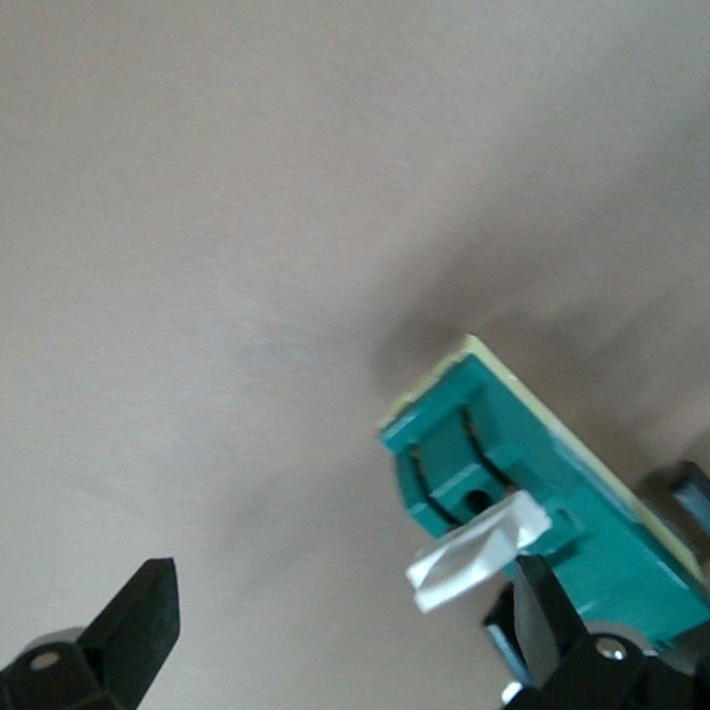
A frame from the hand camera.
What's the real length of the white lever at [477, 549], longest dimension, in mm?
I'd say 44 mm.

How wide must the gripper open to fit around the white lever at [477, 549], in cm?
Approximately 1.6 cm.

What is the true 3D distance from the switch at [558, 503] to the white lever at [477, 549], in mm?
Somewhere around 28 mm.

